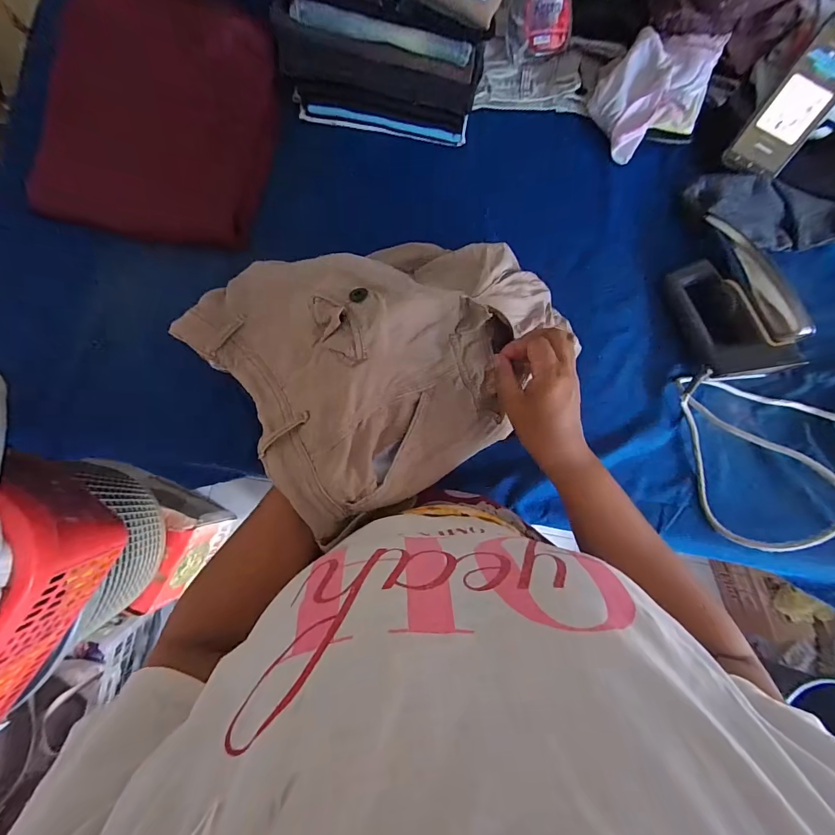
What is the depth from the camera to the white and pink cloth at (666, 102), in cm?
53.1
